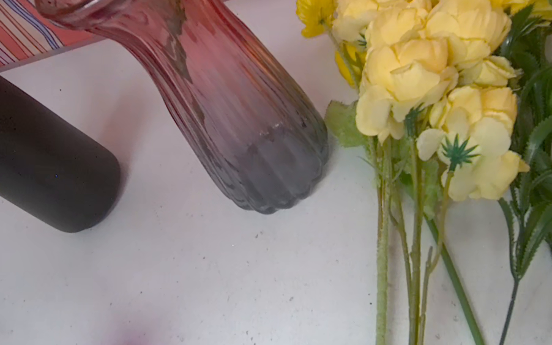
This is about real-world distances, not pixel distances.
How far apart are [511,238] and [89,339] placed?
14.36 inches

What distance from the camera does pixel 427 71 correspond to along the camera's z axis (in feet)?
0.82

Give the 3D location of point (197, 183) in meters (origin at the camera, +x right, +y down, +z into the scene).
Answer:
(-0.081, 0.011, 0.418)

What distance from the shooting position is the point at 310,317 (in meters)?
0.30

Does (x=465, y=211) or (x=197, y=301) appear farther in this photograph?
(x=197, y=301)

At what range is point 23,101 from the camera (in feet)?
1.27

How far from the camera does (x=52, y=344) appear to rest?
1.303ft

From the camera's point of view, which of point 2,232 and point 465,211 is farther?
point 2,232

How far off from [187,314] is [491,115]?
0.890ft

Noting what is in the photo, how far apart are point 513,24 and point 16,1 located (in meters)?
0.69

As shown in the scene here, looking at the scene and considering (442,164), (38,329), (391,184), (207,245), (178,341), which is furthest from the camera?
(38,329)

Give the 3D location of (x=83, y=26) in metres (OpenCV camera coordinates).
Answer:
(-0.095, -0.066, 0.206)

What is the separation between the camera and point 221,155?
30.6 centimetres

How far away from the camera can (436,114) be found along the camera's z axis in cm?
26.0

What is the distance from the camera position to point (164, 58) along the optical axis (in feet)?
0.81

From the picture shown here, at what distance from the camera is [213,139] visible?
11.65 inches

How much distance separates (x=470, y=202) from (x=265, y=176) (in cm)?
15.2

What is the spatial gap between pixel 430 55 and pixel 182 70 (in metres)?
0.15

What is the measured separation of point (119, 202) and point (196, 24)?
27.4 centimetres

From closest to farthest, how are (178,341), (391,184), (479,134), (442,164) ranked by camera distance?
(479,134) → (442,164) → (391,184) → (178,341)

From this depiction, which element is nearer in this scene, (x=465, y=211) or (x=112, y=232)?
(x=465, y=211)

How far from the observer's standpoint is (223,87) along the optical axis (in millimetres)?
271

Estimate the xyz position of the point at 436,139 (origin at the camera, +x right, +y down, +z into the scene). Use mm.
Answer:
(99, -19, 261)
